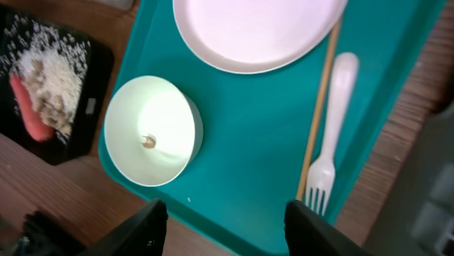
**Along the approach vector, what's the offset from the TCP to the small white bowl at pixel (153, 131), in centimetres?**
about 19.5 cm

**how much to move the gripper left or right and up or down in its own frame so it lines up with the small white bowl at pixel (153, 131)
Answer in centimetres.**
9.3 cm to the left, then 5.8 cm down

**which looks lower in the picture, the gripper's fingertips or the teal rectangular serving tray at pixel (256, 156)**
the gripper's fingertips

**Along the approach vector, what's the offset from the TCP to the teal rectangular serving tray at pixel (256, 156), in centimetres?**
about 14.7 cm

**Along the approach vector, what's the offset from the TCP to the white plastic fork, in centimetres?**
about 12.6 cm

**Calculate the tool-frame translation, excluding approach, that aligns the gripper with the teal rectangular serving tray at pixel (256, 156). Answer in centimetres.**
3.4 cm to the right, then 6.5 cm down

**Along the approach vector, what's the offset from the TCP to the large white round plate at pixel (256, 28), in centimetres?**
about 20.0 cm

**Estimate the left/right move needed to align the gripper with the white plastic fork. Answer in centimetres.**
10.2 cm to the right

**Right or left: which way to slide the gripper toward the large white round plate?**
right

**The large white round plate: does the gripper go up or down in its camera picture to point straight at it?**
up

